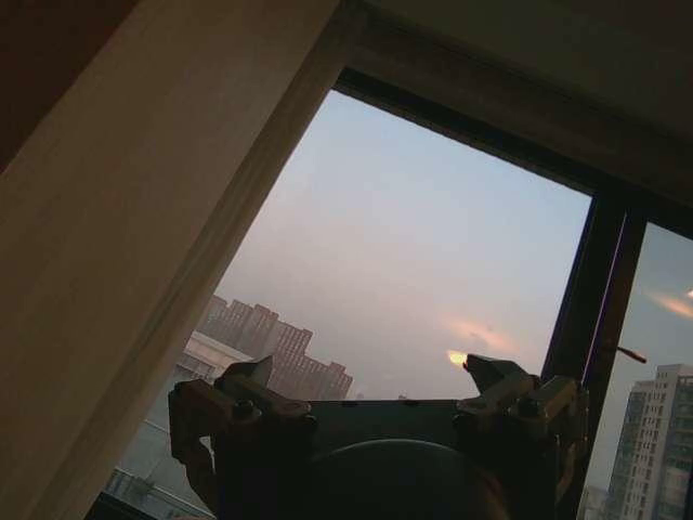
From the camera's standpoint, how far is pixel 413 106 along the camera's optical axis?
111.0cm

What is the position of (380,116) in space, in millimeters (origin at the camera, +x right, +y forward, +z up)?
(82, 1103, 386)

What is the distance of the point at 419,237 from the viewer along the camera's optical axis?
1.035 meters

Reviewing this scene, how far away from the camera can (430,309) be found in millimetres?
997

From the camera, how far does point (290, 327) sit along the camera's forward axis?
3.140 feet

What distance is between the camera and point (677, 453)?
95.4 cm

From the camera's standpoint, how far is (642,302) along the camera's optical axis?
1.042 m

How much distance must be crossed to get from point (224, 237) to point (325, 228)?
0.282m

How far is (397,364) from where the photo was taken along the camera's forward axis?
95.9 centimetres

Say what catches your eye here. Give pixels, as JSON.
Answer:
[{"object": "window", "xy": [433, 271]}]

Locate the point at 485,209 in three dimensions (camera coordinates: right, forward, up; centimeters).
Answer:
(34.3, 107.1, 14.1)

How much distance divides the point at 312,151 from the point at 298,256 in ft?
0.891

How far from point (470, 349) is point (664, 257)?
563mm

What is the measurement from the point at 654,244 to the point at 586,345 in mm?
338

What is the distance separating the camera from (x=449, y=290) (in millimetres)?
1012
